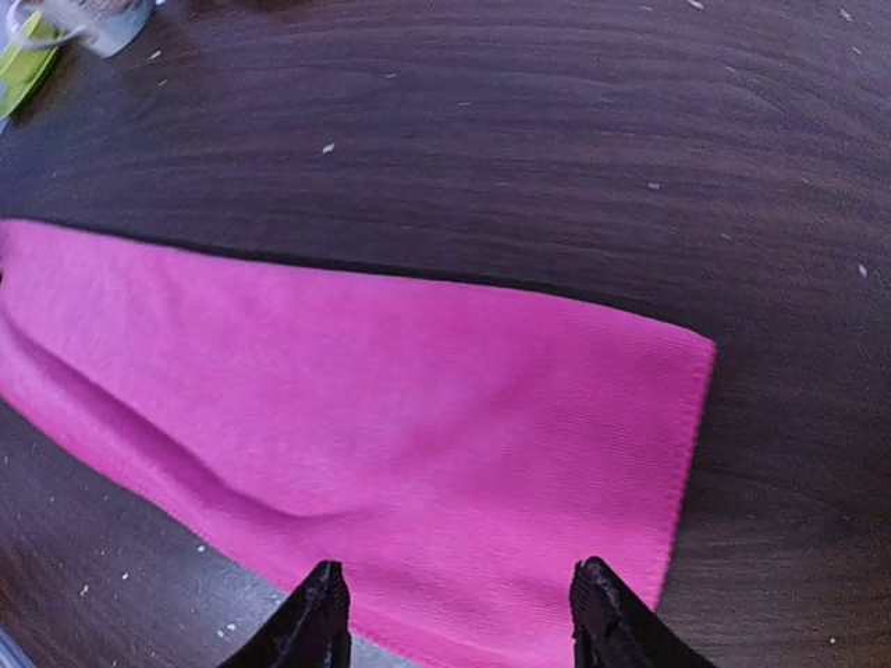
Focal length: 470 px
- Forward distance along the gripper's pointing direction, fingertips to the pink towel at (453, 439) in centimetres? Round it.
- 8 centimetres.
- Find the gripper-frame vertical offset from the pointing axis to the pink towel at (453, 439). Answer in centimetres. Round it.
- 2 centimetres down.
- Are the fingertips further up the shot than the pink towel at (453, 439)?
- No.
